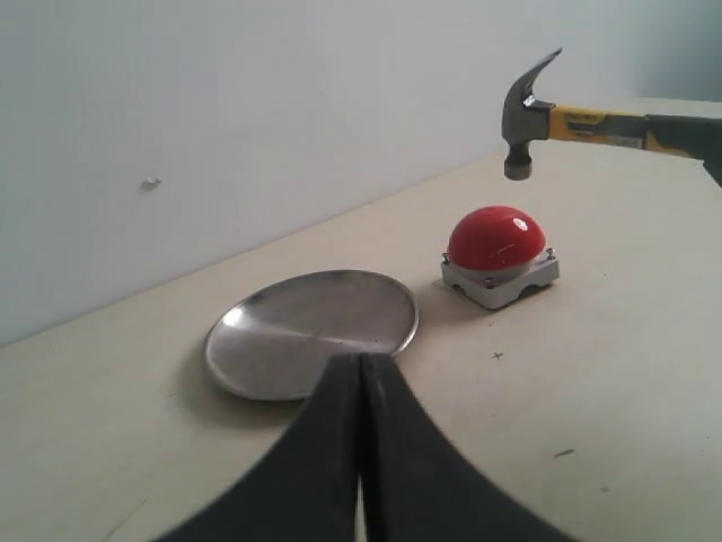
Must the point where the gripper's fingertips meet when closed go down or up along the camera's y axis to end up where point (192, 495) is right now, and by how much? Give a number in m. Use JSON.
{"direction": "down", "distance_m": 0.137}

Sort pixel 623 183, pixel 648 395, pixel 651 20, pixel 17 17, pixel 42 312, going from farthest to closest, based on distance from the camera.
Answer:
1. pixel 651 20
2. pixel 623 183
3. pixel 42 312
4. pixel 17 17
5. pixel 648 395

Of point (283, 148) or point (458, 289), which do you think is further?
point (283, 148)

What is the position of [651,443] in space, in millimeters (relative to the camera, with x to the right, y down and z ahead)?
(183, 123, 351)

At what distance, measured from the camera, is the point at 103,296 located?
2.184ft

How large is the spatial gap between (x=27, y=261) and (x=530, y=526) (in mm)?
668

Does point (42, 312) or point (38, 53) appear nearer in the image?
point (38, 53)

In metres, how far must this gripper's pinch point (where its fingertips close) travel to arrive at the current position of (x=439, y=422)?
0.299

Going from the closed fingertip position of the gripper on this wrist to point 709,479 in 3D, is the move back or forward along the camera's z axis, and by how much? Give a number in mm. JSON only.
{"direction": "forward", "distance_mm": 202}

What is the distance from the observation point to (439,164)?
87.4cm

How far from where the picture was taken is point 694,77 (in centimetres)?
116.0

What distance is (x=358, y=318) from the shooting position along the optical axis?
0.528m

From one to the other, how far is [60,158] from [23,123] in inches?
1.87

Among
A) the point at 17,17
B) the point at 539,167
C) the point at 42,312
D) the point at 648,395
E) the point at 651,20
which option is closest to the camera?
the point at 648,395

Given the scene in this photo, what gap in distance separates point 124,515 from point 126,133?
405mm

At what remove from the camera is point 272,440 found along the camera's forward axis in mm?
413

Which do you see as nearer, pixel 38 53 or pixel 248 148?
pixel 38 53

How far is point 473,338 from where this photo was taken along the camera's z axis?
48.1 centimetres

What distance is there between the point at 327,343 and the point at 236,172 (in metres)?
0.298

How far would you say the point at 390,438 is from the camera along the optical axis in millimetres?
83

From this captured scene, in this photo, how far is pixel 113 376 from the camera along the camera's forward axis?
0.529 meters

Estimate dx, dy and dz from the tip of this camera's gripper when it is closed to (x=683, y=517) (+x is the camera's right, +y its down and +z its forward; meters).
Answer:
(0.174, 0.115, 0.184)

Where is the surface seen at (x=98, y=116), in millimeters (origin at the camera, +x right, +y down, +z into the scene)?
(-279, -138, 602)

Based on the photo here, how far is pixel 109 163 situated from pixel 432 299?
1.266 feet

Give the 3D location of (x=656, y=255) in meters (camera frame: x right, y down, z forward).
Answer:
(0.292, 0.010, 0.551)

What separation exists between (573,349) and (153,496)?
330mm

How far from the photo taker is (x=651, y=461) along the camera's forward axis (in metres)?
0.339
